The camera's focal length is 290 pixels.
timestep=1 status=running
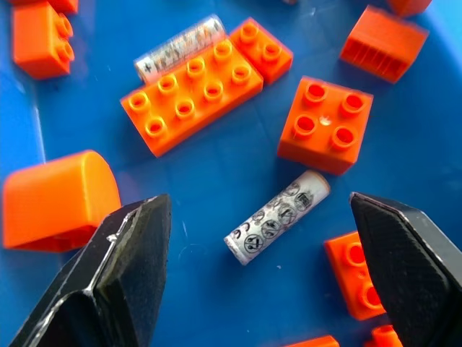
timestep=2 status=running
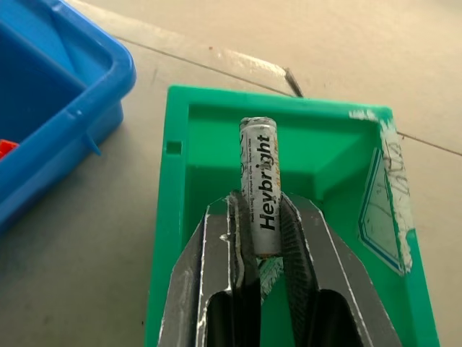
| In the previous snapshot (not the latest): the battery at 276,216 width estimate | 1.4 cm. |
